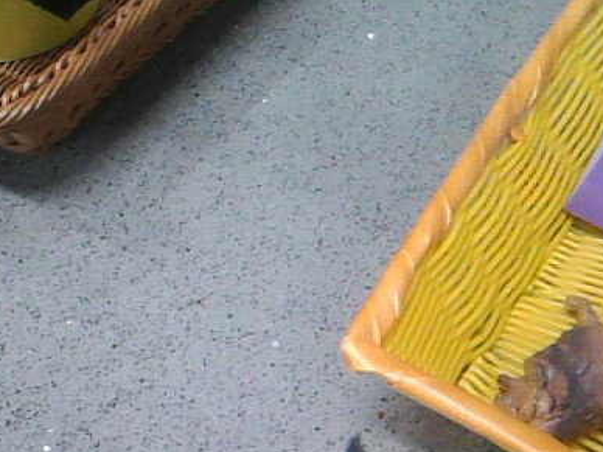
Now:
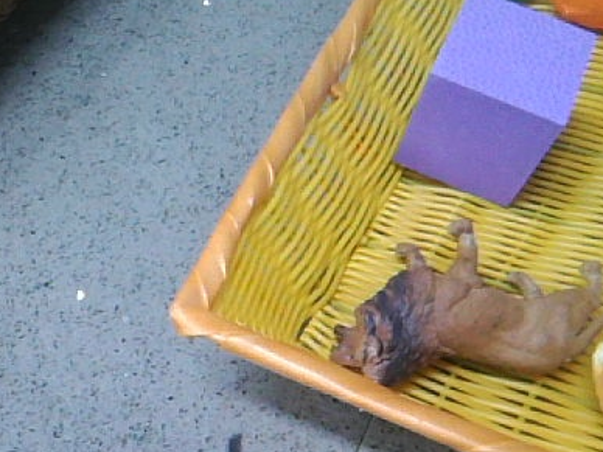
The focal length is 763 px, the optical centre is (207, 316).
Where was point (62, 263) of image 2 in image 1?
[215, 282]
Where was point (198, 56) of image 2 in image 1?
[359, 88]
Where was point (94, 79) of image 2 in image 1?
[254, 105]
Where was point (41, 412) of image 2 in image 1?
[188, 427]
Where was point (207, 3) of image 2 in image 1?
[371, 37]
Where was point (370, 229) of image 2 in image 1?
[536, 277]
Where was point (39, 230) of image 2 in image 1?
[194, 248]
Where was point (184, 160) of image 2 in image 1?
[340, 191]
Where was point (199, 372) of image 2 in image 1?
[347, 405]
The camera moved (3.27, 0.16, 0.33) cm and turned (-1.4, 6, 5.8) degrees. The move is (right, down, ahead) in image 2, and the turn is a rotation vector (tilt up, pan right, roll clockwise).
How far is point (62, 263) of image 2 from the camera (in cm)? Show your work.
Match in image 1: (215, 282)
Lens distortion: small
Corrected for the turn = (215, 282) rotated by (1.4, -6, -5.8) degrees = (131, 267)
Parallax in x = 131 − 62 = 69 px
Pixels from centre = 131 − 207 = -76 px
Depth = (focal length × move right − pixels from centre × move ahead) ÷ parallax = (763 × 3.27 − (-76) × 0.33) ÷ 69 = (2495.01 − (-25.08)) ÷ 69 = 2520.09 ÷ 69 = 36.5 cm
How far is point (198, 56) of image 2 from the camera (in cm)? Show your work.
Match in image 1: (359, 88)
Lens distortion: small
Corrected for the turn = (359, 88) rotated by (1.4, -6, -5.8) degrees = (254, 61)
Parallax in x = 254 − 198 = 56 px
Pixels from centre = 254 − 207 = 47 px
Depth = (focal length × move right − pixels from centre × move ahead) ÷ parallax = (763 × 3.27 − 47 × 0.33) ÷ 56 = (2495.01 − 15.51) ÷ 56 = 2479.5 ÷ 56 = 44.3 cm
